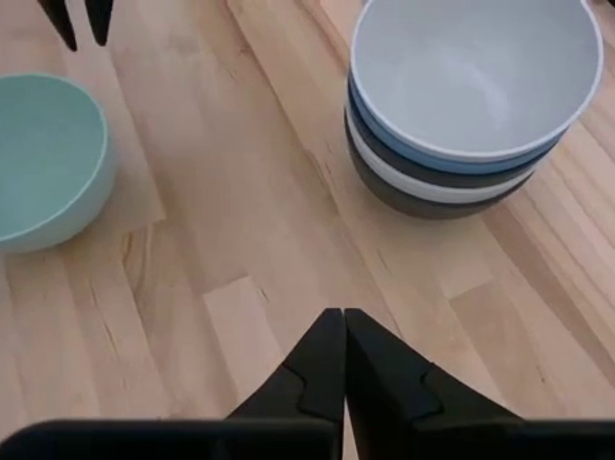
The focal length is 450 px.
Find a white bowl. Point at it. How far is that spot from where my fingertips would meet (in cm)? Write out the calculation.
Where the fingertips would meet: at (349, 326), depth: about 10.9 cm
White bowl: at (478, 69), depth: about 32.6 cm
Forward = object depth - fingertip depth = 32.6 - 10.9 = 21.7 cm
Right of the fingertips: about 11.6 cm
Down from the fingertips: about -15.2 cm
Distance = sqrt(forward^2 + right^2 + down^2) = sqrt(21.7^2 + 11.6^2 + (-15.2)^2) = 28.9 cm
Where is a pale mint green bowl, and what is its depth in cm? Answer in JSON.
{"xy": [6, 178], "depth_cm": 37.6}
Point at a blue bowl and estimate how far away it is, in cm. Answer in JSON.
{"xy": [444, 164], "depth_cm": 26.7}
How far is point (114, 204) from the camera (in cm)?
39.1
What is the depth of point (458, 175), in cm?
27.4
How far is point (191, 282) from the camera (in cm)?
36.3
